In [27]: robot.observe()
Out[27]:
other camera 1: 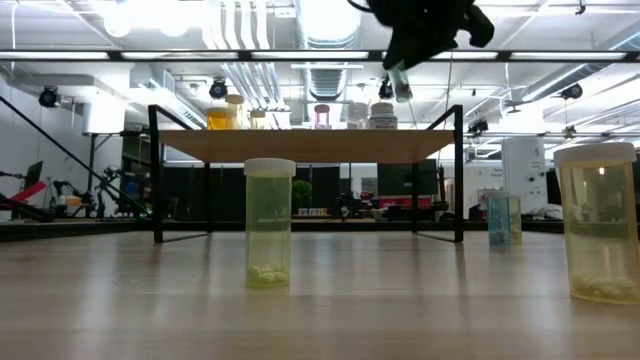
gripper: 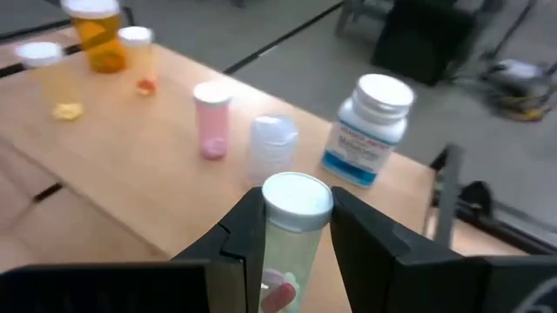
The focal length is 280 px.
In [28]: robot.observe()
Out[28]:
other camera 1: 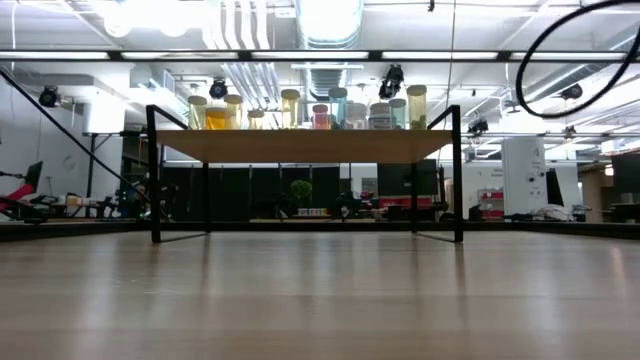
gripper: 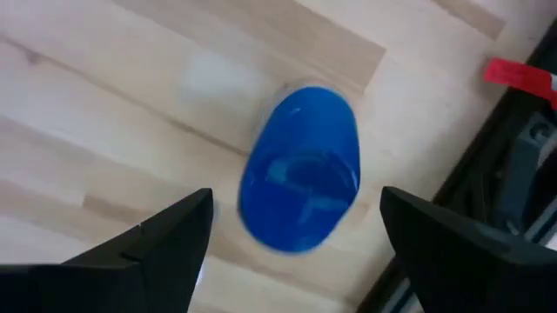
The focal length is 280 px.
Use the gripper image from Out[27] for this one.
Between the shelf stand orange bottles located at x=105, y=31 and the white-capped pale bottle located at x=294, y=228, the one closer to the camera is the white-capped pale bottle.
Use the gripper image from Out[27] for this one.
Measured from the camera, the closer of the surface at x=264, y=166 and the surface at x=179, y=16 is the surface at x=264, y=166.
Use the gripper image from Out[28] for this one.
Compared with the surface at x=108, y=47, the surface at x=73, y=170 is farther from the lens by 2.7 centimetres.
